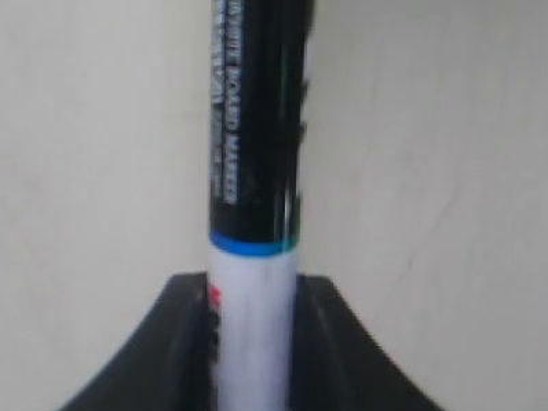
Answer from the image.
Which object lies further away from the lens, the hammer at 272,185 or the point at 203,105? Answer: I'd need a view that shows the hammer, and this one doesn't.
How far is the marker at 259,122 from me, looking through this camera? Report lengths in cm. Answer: Roughly 8.9cm.
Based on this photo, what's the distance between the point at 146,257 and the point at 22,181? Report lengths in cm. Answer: Approximately 3.3cm.
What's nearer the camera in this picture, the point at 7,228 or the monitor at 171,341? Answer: This photo doesn't show any monitor.
